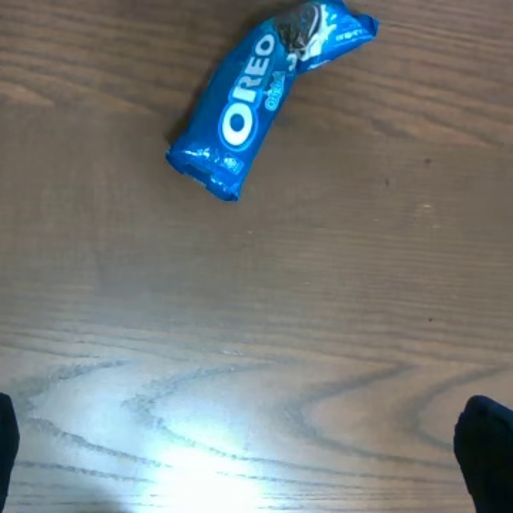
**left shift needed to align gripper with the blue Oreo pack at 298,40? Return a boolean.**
false

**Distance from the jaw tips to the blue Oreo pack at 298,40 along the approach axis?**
11.0 in

